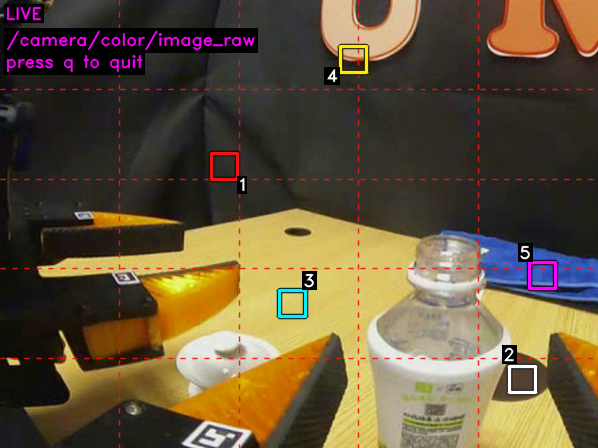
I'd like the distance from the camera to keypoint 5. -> 441 mm
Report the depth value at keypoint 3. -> 467 mm
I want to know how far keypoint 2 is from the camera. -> 296 mm
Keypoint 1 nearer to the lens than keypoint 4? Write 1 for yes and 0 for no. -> 0
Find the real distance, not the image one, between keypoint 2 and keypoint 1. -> 768 mm
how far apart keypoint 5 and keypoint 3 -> 320 mm
